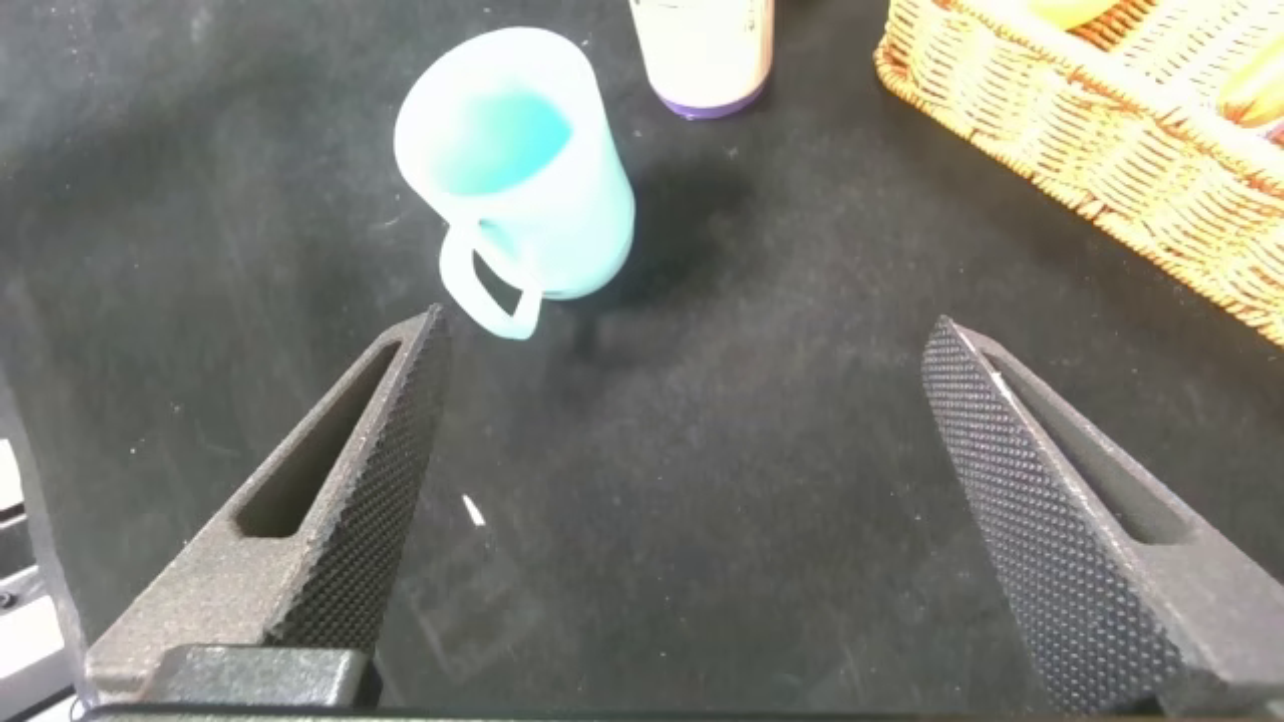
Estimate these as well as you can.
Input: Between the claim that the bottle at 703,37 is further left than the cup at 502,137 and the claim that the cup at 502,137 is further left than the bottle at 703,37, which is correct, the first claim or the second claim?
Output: the second claim
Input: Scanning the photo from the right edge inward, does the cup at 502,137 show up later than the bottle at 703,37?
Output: yes
